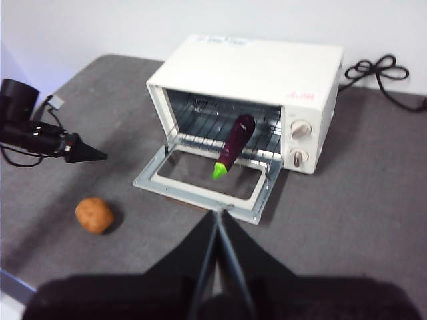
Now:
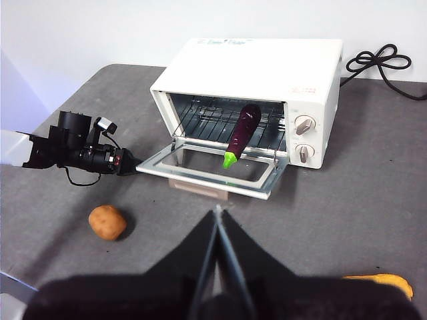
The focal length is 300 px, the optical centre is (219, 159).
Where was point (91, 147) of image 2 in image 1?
moved
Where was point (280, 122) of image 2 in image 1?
[276, 125]
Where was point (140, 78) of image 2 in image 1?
[136, 70]
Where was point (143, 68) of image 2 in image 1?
[141, 60]
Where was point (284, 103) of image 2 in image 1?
[281, 107]
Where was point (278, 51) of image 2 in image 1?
[279, 53]
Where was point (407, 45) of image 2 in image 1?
[407, 54]
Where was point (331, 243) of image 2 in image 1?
[320, 248]
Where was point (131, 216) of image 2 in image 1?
[120, 210]
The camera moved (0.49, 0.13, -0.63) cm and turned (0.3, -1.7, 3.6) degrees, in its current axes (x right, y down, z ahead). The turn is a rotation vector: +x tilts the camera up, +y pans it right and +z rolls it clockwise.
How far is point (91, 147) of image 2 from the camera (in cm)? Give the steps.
Match in image 1: it moved, so can't triangulate
Depth ≈ 63.8 cm
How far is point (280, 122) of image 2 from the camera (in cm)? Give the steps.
Match in image 1: (276, 125)
Lens distortion: small
With the camera's turn undone = (276, 125) rotated by (-0.3, 1.7, -3.6) degrees = (283, 123)
Parallax in x = 283 - 280 = 3 px, too small to triangulate
Depth ≈ 66.9 cm
